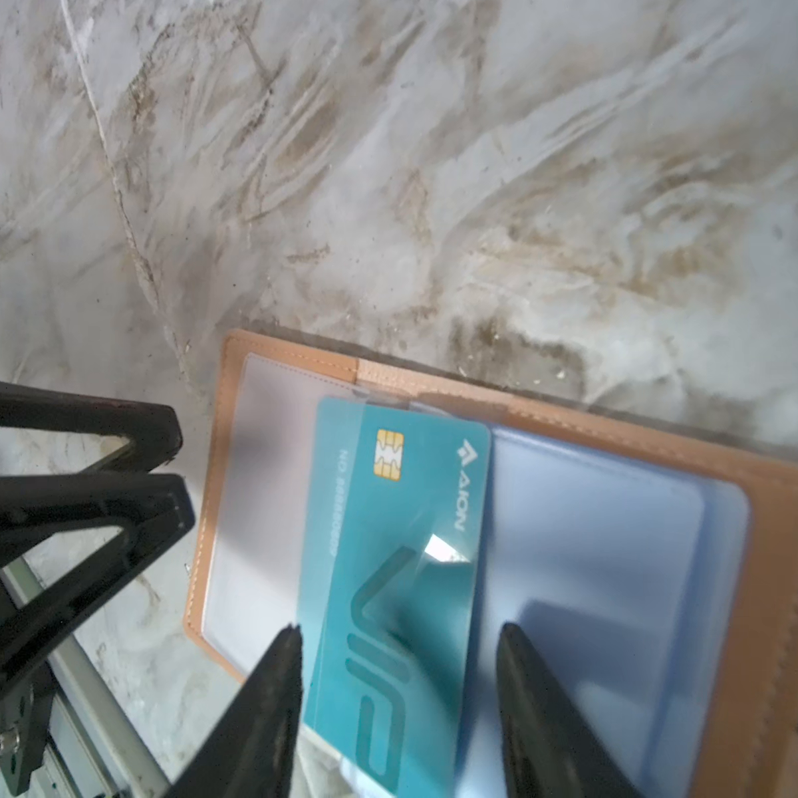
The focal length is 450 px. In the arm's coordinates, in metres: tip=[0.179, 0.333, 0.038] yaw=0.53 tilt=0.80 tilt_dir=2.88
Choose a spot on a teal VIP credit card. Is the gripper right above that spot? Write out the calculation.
Teal VIP credit card: pixel (393, 539)
Going straight down, the gripper lands at: (427, 630)
Error right in the picture ~ -0.010 m
Error up in the picture ~ 0.019 m
Picture right, in the arm's axes = (cos(yaw), sin(yaw)) = (cos(0.53), sin(0.53)) = (0.863, 0.506)
Picture up, in the arm's axes = (-sin(yaw), cos(yaw)) = (-0.506, 0.863)
Move = error right * picture right + error up * picture up = -0.010 * (0.863, 0.506) + 0.019 * (-0.506, 0.863) = (-0.018, 0.011) m
New position = tip + move = (0.179, 0.333) + (-0.018, 0.011) = (0.161, 0.344) m
Distance to move = sqrt((-0.018)**2 + 0.011**2) = 0.021 m
Lined up (within 0.02 m)? 0.021 >= 0.02, so no
